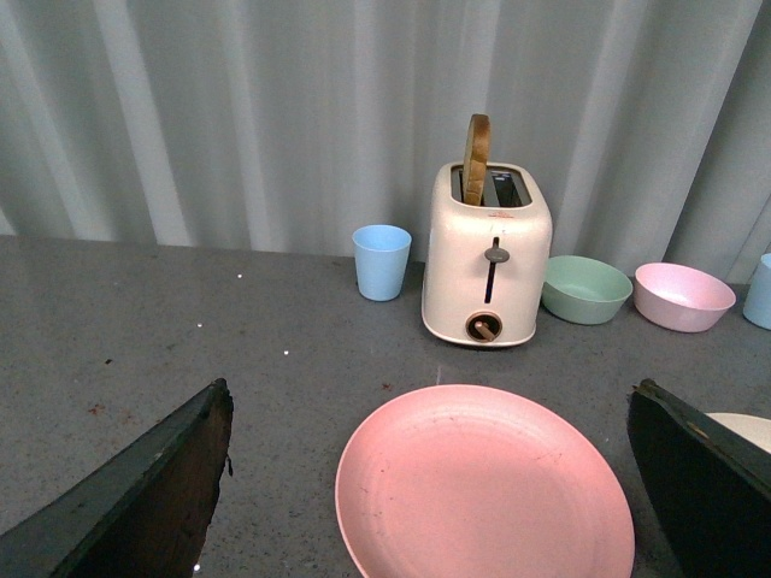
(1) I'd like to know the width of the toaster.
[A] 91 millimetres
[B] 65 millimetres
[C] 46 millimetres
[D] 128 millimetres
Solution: D
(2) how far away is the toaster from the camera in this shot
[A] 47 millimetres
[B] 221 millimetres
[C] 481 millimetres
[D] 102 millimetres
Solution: C
